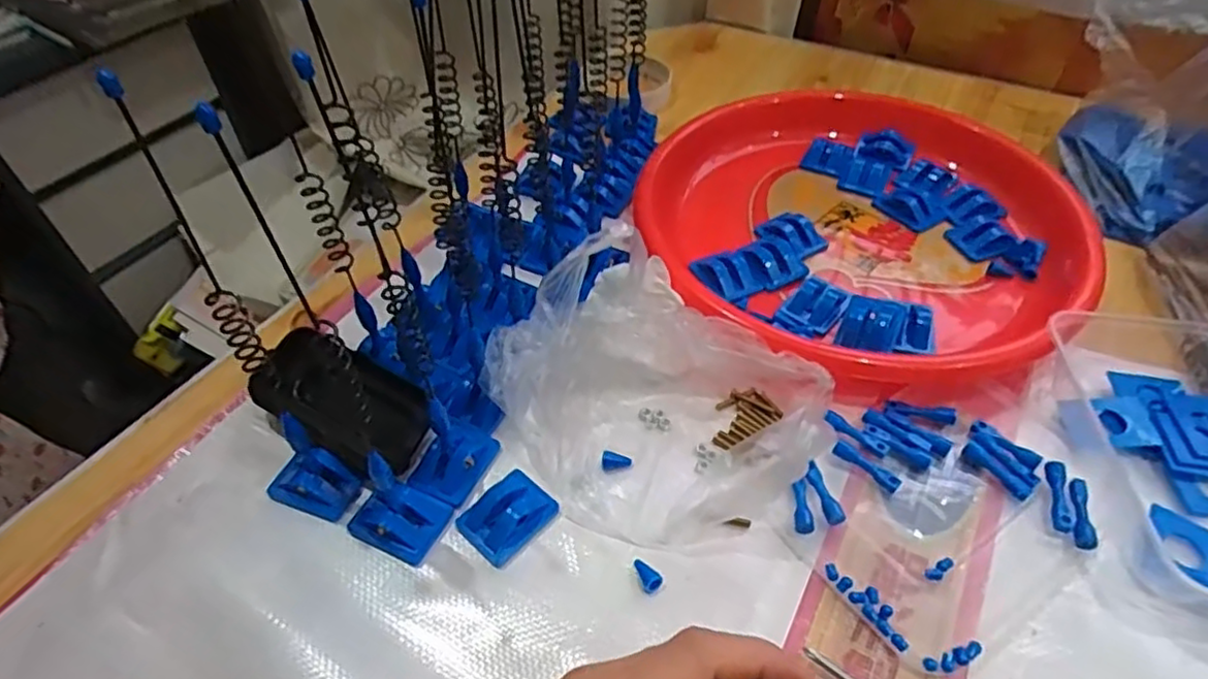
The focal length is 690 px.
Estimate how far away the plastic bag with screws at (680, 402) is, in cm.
37.2
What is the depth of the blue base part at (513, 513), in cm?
35.1
